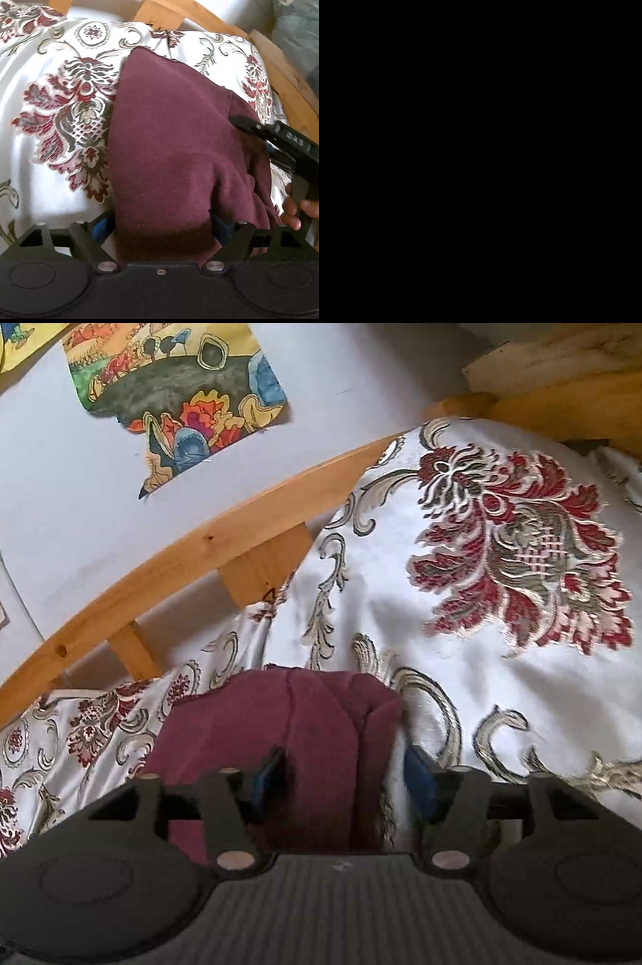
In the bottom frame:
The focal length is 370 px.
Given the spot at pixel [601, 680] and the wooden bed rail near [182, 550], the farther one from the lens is the wooden bed rail near [182, 550].
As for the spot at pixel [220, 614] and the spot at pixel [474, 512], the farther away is the spot at pixel [220, 614].
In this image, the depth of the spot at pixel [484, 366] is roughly 31.6cm.
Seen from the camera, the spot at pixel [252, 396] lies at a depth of 40.5cm.
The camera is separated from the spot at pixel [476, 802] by 6.8cm.
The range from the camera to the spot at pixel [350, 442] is 43.4cm.
